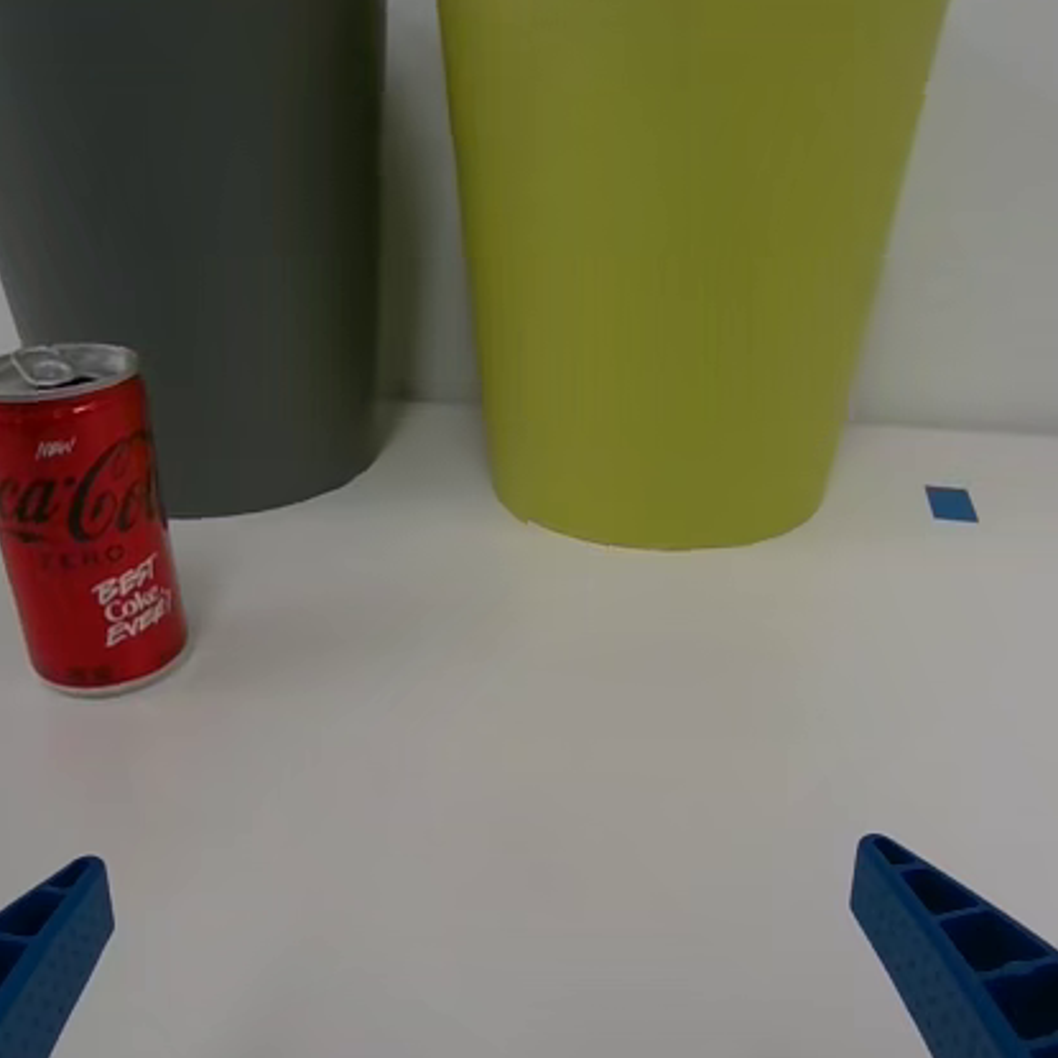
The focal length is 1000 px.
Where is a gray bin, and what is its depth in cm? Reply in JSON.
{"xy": [205, 156], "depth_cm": 37.4}
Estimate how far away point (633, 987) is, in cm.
22.6
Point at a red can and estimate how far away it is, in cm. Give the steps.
Position in the image: (67, 462)
Endpoints: (41, 347), (127, 685)
Apparent size = √((127 − 41)² + (685 − 347)²) = 349 px
Physical size ≈ 11.0 cm
Distance from the camera = focal length × physical size ÷ apparent size = 1000 × 11.0 ÷ 349 = 31.5 cm
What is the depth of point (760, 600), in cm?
38.0
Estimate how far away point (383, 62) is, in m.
0.428
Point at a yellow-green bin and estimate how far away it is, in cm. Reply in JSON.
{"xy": [679, 179], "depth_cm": 33.7}
